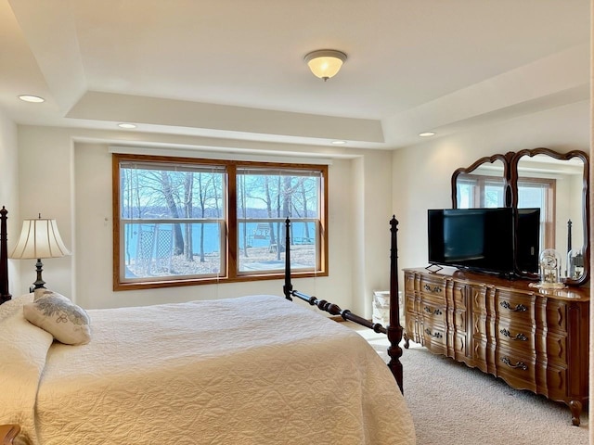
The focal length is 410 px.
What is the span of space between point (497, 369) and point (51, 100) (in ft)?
13.1

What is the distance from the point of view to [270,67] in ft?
9.66

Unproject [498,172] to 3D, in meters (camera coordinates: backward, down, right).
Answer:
(-3.80, -0.46, 1.87)

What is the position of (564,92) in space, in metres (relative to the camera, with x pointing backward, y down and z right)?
(-2.90, -0.93, 1.90)

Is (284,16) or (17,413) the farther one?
(284,16)

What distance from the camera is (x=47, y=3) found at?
69.4 inches

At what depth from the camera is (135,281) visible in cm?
443

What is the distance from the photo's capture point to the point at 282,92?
3.53 metres

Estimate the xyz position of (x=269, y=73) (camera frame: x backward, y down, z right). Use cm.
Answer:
(-307, -112, -21)

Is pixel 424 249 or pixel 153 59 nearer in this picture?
pixel 153 59

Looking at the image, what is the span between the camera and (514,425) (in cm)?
274

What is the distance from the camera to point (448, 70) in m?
3.06

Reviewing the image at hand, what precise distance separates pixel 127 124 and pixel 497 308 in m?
3.54

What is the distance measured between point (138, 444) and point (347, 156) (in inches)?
163

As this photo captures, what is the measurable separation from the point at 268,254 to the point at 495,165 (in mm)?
2683

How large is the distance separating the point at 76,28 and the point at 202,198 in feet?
8.33

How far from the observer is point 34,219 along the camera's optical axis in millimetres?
3650

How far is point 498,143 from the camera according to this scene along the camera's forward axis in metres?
3.84

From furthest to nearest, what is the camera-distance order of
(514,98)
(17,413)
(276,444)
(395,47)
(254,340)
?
(514,98) > (395,47) > (254,340) > (276,444) > (17,413)

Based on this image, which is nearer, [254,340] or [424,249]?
[254,340]

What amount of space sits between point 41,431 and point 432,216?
12.1 feet

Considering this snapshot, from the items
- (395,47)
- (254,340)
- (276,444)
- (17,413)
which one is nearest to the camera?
(17,413)

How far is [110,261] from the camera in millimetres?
4324
